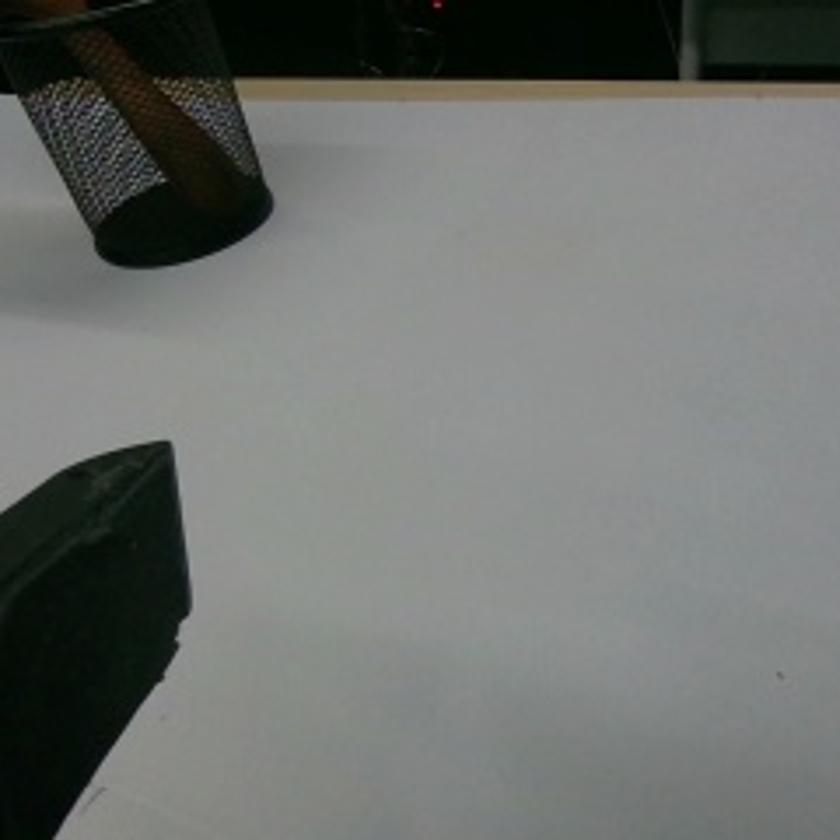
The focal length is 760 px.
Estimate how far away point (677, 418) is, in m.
0.21
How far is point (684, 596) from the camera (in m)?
0.17
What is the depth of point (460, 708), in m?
0.16
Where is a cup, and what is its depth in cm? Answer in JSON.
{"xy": [117, 68], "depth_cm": 27.4}
